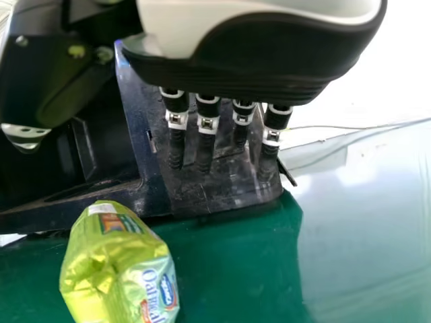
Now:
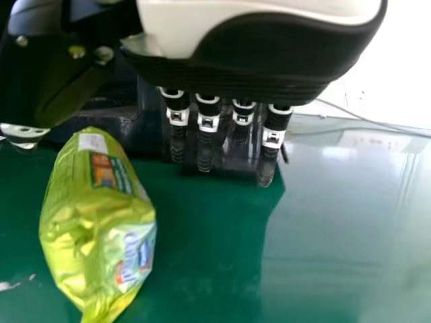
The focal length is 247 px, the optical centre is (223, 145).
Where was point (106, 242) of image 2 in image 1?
[125, 282]
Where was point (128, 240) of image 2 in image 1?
[146, 277]
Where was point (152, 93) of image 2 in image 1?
[150, 158]
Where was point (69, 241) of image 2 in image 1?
[89, 287]
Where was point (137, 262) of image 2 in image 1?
[161, 300]
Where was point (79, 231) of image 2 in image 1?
[94, 276]
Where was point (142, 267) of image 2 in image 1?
[168, 305]
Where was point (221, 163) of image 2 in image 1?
[232, 205]
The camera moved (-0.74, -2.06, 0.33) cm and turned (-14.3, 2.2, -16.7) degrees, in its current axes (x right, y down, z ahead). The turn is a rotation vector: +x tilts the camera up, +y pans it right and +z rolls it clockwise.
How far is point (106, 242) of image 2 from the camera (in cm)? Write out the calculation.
Same point in image 1: (125, 282)
Lens distortion: too large to triangulate
Estimated depth ≈ 8.8 cm
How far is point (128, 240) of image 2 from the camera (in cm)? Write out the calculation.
Same point in image 1: (146, 277)
Lens distortion: too large to triangulate
Estimated depth ≈ 9.5 cm
